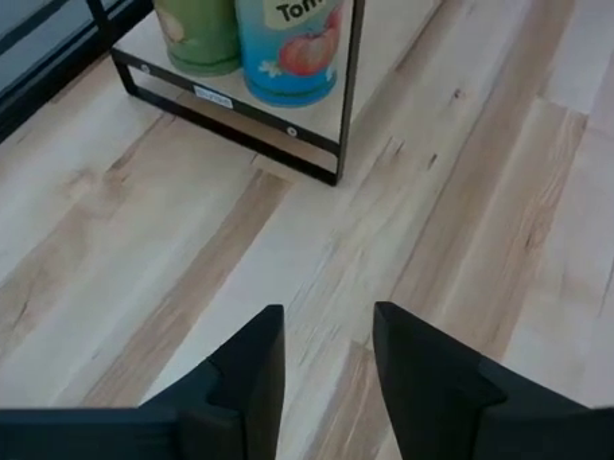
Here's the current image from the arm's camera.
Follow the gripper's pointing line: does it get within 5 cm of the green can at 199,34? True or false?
False

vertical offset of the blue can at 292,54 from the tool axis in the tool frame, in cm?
Up 7.5 cm

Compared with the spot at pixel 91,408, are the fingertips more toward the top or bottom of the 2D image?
Top

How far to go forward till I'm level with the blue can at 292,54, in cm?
Approximately 19.2 cm

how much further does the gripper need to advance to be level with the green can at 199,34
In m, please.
Approximately 0.224 m

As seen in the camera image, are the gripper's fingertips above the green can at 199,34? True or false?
False

